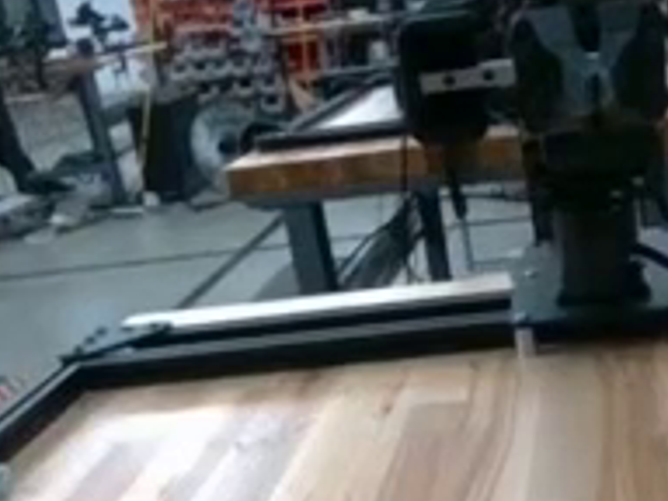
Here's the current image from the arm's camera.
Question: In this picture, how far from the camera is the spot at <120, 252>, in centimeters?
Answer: 465.5 cm

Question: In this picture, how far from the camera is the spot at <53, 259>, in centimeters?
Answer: 473.2 cm

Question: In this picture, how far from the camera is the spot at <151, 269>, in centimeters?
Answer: 422.1 cm

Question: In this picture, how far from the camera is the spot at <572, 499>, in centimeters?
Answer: 52.2 cm

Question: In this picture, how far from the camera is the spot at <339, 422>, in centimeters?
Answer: 68.2 cm

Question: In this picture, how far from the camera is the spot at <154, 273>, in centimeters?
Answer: 420.9 cm

